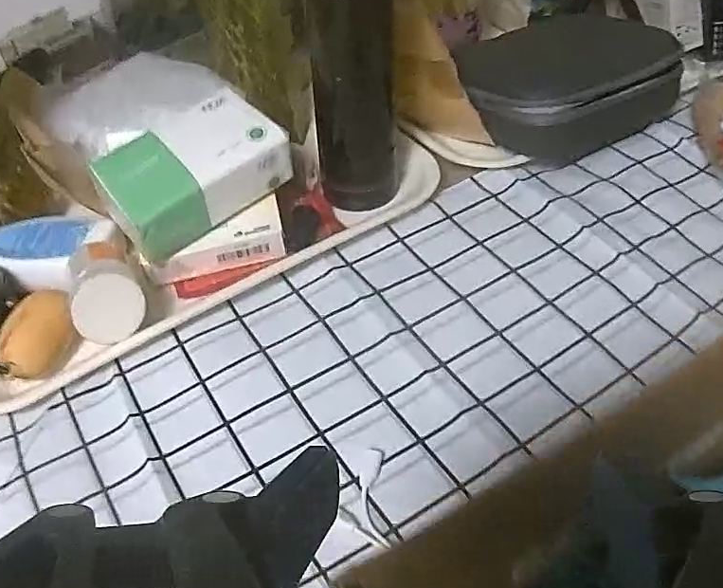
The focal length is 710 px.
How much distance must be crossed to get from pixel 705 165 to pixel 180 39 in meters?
0.642

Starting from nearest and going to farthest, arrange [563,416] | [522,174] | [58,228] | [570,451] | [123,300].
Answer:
[570,451] < [563,416] < [123,300] < [58,228] < [522,174]

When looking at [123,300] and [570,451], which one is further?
[123,300]

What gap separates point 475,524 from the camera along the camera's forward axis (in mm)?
213

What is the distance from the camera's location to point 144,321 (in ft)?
1.641

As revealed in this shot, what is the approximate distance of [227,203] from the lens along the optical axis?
0.512 metres

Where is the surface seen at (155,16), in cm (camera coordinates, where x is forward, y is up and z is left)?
(85.4, 36.1, 28.0)

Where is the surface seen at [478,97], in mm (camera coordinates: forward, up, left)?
(581, 169, -97)

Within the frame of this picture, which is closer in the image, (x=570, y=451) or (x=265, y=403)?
(x=570, y=451)

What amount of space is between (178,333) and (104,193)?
0.116 meters

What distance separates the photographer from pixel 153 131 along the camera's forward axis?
0.523 meters

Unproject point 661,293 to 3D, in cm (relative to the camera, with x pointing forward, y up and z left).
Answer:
(48.0, 0.1, -21.7)

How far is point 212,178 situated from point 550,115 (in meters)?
0.270

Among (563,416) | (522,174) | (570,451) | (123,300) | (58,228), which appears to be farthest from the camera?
(522,174)

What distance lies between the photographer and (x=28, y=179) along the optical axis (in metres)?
0.563

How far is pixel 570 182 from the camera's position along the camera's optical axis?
1.904ft

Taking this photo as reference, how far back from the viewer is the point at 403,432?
425mm

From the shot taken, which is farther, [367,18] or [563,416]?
[367,18]

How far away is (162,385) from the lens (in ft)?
1.523

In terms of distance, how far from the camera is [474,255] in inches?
20.94

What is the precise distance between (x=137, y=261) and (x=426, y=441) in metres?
0.252

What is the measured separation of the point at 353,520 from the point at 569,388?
0.532ft

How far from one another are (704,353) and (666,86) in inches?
17.52
